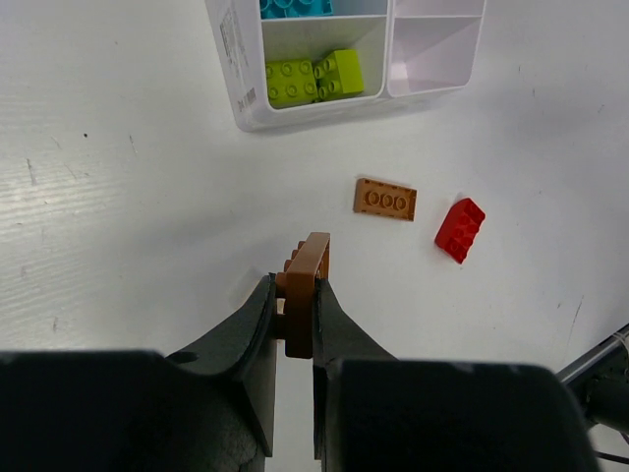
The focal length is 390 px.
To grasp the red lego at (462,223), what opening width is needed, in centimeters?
approximately 3.4 centimeters
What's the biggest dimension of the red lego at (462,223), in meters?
approximately 0.061 meters
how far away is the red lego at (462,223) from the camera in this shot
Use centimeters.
approximately 39.7 centimeters
